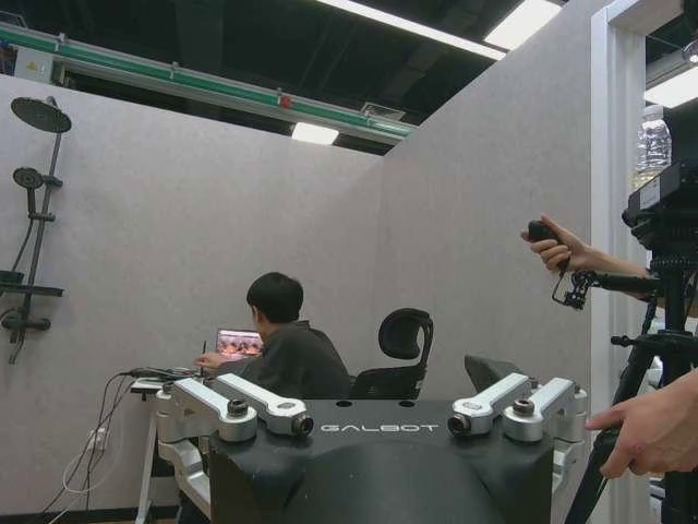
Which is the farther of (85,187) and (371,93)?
(371,93)

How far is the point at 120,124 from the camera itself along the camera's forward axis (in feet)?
7.476

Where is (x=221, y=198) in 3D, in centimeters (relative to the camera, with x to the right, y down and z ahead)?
(-69.3, -37.1, 241.3)

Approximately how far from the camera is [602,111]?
119.9cm

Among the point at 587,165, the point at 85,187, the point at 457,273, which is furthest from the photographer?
the point at 85,187

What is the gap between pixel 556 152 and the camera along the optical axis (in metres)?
1.356

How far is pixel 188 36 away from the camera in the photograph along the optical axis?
379.6 cm

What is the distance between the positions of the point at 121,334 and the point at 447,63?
4.293 m

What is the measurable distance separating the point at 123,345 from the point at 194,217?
76.1cm

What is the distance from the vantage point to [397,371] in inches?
50.03

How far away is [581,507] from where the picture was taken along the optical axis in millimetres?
672

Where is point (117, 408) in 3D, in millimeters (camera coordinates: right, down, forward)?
(-1144, 732, 2132)

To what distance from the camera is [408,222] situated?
2.294 meters

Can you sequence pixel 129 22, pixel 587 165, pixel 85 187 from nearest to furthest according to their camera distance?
pixel 587 165 < pixel 85 187 < pixel 129 22

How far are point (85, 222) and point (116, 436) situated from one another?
3.589 feet

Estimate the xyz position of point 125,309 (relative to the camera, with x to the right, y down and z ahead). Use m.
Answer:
(-1.129, 0.238, 2.194)

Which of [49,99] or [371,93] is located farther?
[371,93]

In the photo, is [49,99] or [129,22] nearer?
[49,99]

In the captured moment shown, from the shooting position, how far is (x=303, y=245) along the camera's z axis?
2.538 meters

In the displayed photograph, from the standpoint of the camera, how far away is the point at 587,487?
2.176ft

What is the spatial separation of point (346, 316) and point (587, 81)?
1719 millimetres

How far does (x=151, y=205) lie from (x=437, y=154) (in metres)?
1.525

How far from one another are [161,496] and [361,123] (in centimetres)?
376.8
